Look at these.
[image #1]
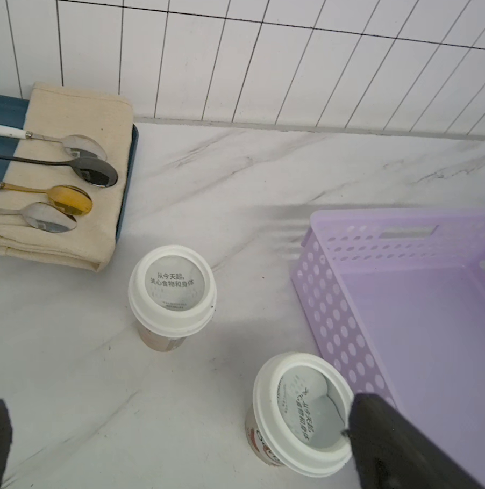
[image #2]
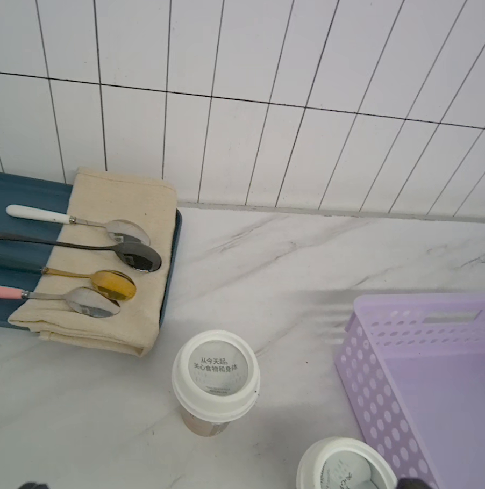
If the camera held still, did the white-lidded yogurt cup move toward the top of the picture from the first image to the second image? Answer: No
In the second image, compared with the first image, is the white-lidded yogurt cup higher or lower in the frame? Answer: Lower
